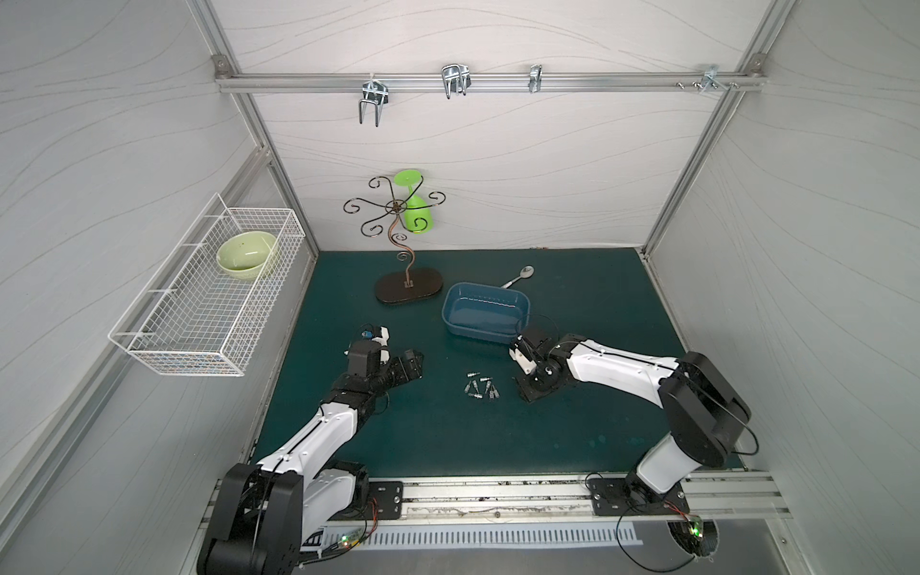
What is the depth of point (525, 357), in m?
0.74
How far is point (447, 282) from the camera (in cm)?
115.0
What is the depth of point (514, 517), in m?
0.74
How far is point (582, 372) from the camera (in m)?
0.61
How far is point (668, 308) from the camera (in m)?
1.14
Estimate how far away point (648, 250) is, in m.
1.26
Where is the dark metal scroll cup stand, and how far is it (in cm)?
(395, 290), 109.3 cm
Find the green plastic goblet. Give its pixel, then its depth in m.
(417, 218), 0.846 m
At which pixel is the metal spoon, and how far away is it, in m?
(527, 271), 1.161 m
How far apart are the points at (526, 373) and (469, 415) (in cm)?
19.2
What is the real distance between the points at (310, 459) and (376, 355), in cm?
24.0
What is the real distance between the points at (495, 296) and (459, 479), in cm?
50.6
